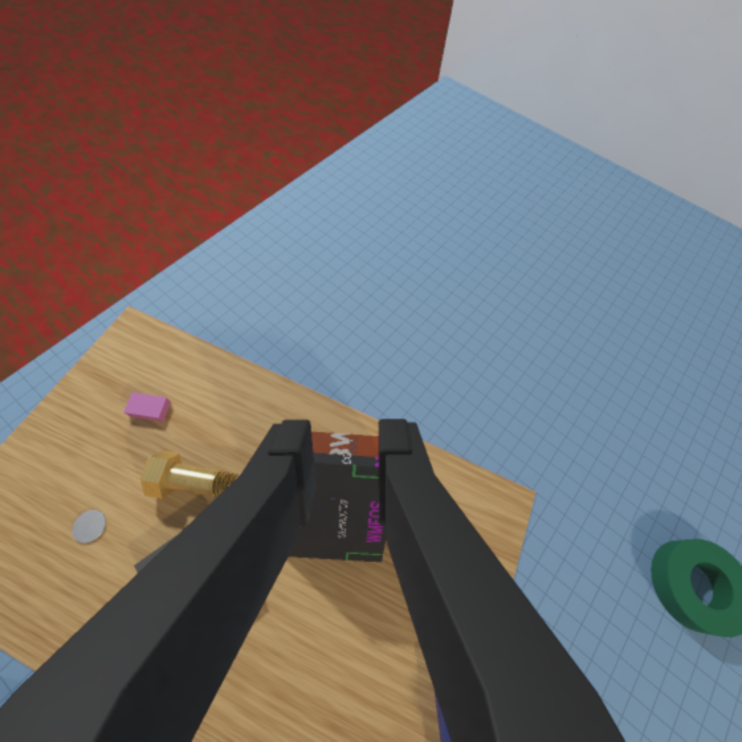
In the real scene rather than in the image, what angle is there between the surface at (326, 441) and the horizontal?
0°.
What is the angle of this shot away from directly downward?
26°.
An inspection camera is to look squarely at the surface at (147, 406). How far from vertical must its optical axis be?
0°.
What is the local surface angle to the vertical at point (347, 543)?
27°.
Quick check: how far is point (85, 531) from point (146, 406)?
10.4 centimeters.
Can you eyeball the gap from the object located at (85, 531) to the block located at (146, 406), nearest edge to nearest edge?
7.8 centimeters.
